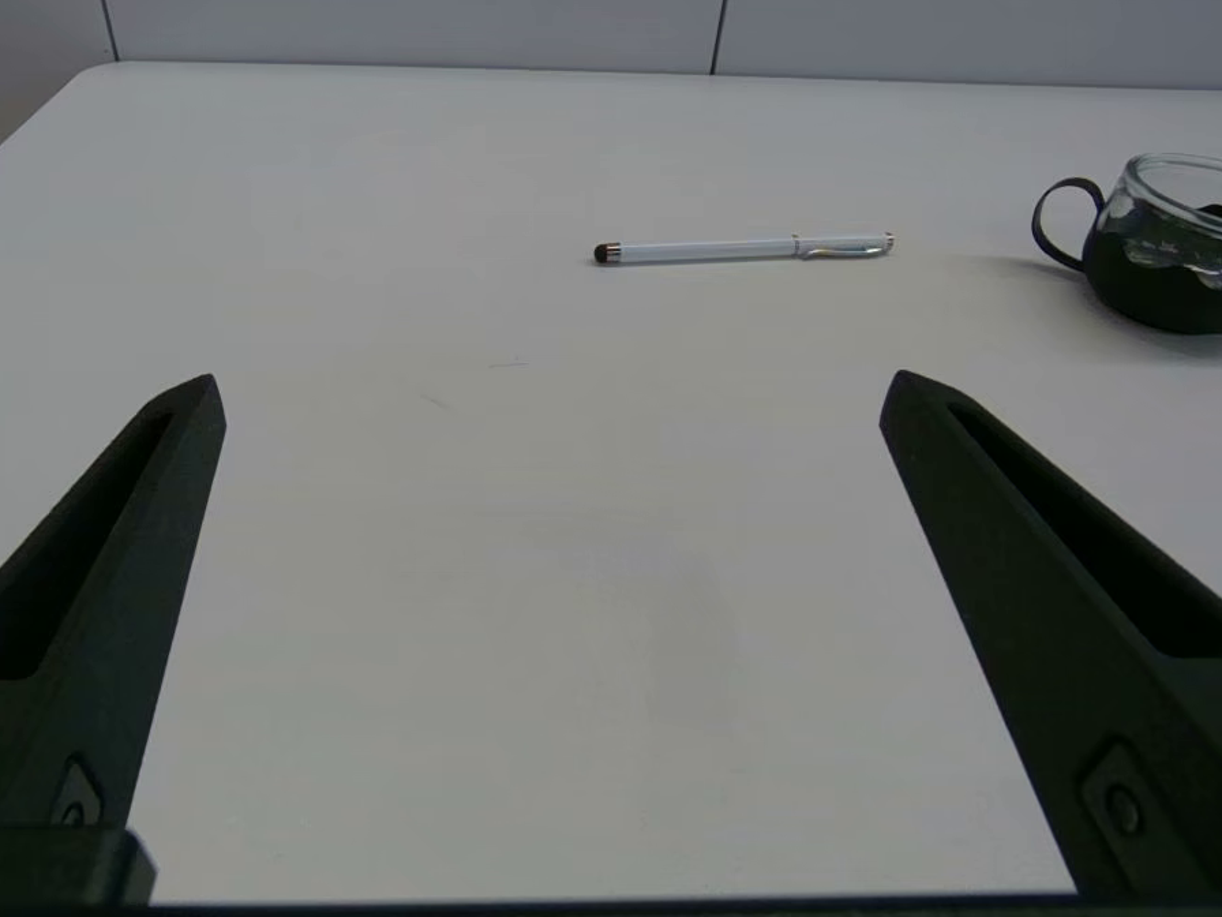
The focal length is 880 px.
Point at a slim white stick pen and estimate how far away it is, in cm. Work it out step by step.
Position in the image: (828, 246)
Opposite edges: (593, 253), (892, 244)
Size in the image = sqrt((892 - 593)^2 + (253 - 244)^2) = 299 px
True size ≈ 14.0 cm
Depth = focal length * true size / size in the image = 880 * 14.0 / 299 = 41.2 cm
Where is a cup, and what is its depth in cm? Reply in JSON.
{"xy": [1210, 239], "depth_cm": 32.6}
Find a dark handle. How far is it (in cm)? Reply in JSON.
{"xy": [1076, 182], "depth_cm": 37.4}
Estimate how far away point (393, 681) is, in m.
0.224
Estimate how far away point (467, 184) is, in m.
0.450
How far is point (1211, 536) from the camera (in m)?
0.269
